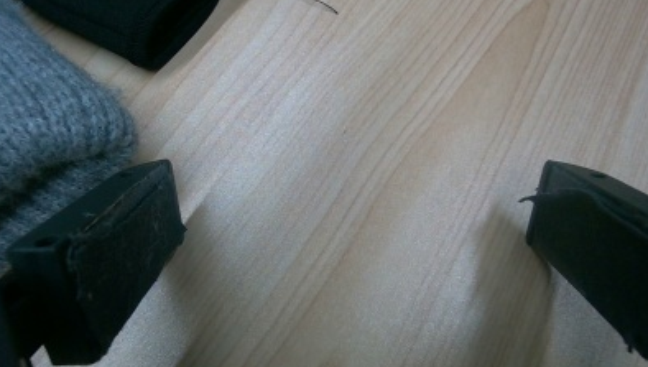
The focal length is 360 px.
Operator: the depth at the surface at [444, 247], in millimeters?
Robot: 95
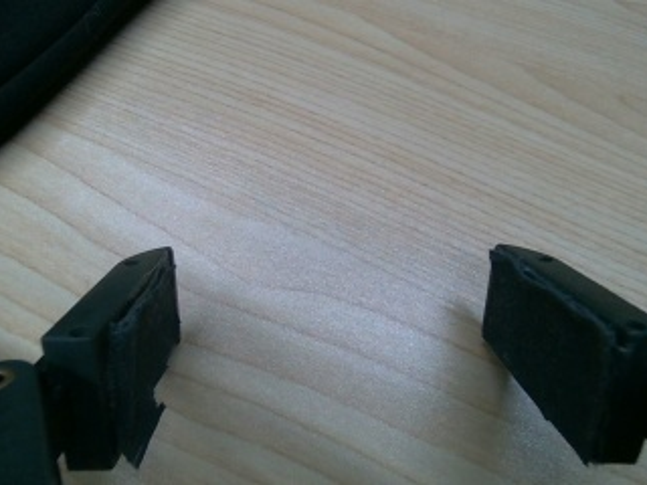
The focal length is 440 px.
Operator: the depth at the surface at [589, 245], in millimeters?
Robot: 123
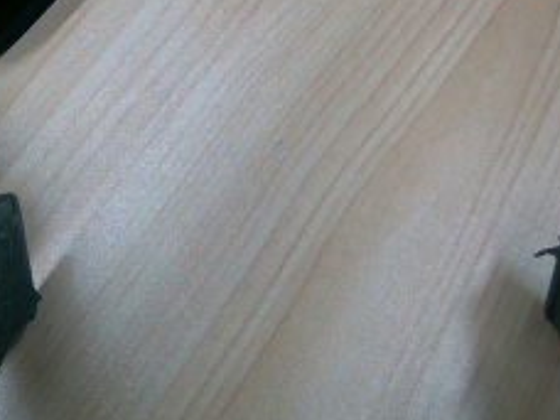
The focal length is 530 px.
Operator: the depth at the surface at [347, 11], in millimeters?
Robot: 125
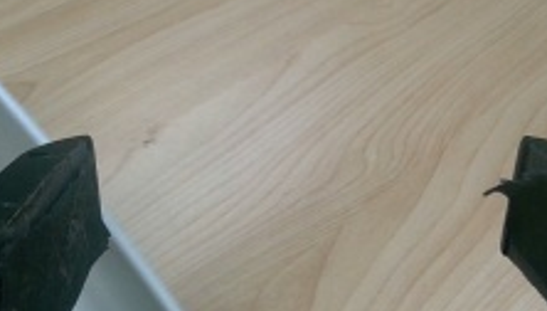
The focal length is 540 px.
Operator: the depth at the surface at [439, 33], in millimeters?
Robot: 350
